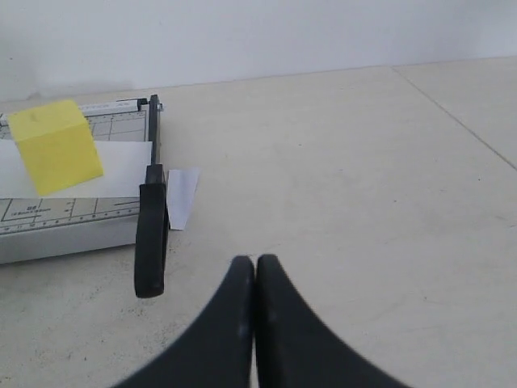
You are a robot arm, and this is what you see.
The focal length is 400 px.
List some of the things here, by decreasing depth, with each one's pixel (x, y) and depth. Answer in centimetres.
1. white paper sheet: [182, 186]; 43.6 cm
2. white paper sheet: [124, 163]; 41.0 cm
3. yellow cube: [56, 145]; 35.5 cm
4. paper cutter: [30, 229]; 33.7 cm

